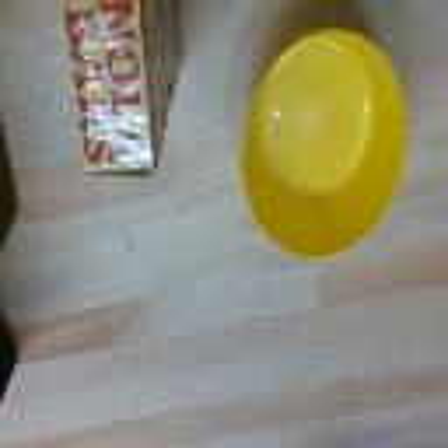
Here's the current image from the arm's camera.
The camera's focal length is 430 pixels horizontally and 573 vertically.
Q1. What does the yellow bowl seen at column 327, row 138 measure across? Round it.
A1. Something like 11 centimeters.

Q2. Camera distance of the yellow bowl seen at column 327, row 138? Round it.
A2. Around 32 centimeters.

